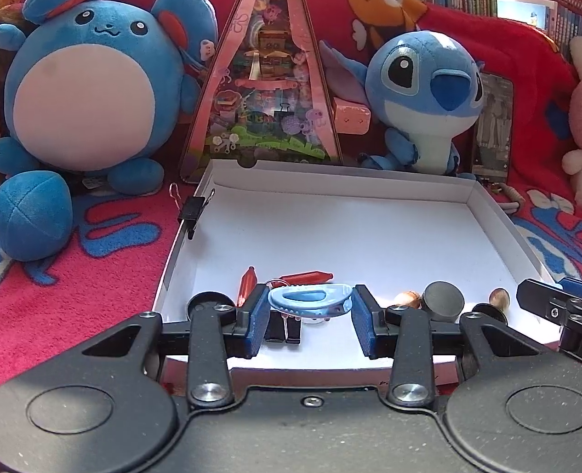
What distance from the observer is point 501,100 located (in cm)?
40.5

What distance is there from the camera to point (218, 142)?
1.131 ft

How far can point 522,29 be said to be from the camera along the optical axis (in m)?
0.352

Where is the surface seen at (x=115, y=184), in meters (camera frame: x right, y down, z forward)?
(-0.186, -0.051, 0.326)

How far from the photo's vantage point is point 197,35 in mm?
292

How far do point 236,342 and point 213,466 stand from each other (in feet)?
0.187

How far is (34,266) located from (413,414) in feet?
0.980

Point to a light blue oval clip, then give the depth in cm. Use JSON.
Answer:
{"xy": [309, 301], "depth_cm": 13.8}

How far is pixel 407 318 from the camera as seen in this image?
97 mm

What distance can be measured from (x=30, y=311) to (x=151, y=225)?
0.138 meters

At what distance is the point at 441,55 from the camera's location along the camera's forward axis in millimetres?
291

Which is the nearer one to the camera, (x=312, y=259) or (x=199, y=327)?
(x=199, y=327)

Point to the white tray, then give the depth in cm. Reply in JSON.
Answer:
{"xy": [360, 233], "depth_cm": 31.5}

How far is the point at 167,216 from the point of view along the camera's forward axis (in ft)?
1.021

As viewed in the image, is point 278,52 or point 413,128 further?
point 413,128

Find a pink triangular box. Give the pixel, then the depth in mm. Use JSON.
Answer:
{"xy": [268, 81], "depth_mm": 318}

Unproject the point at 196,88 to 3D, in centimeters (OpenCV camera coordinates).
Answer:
(-10.1, -15.1, 32.4)

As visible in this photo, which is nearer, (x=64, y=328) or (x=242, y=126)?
(x=64, y=328)

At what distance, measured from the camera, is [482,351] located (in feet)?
0.236

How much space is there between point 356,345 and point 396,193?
0.656ft

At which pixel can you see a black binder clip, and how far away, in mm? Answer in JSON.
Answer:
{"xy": [284, 331], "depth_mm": 213}
